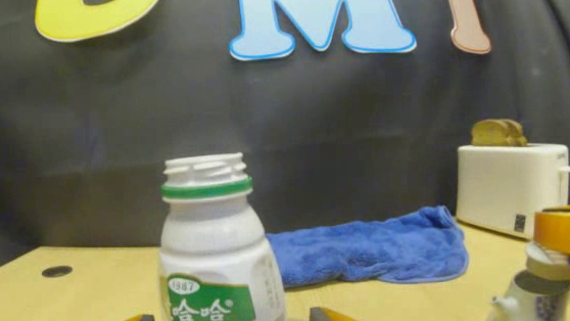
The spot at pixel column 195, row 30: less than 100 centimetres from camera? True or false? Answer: True.
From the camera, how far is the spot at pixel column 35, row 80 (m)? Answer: Around 0.445 metres.
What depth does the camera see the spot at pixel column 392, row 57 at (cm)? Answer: Around 51.5 centimetres.
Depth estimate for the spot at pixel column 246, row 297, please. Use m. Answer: Around 0.125 metres.
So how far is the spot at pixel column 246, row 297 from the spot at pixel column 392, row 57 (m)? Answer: Around 0.515 metres.
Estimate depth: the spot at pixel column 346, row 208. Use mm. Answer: Around 524 millimetres.
